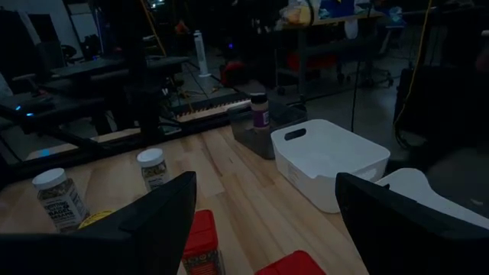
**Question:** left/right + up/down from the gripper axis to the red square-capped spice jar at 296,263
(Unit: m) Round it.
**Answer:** 0.04 right, then 0.15 down

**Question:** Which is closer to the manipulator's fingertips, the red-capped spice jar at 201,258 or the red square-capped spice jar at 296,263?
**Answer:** red square-capped spice jar

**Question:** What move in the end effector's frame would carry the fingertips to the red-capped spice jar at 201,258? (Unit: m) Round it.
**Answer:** 0.06 left, then 0.17 down, then 0.12 forward

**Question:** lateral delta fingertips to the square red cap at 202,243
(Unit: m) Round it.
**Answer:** 0.06 left

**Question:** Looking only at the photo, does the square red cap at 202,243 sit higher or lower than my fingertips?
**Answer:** lower

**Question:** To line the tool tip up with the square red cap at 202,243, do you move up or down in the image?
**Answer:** down

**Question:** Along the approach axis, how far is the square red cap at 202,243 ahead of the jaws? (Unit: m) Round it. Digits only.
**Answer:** 0.13

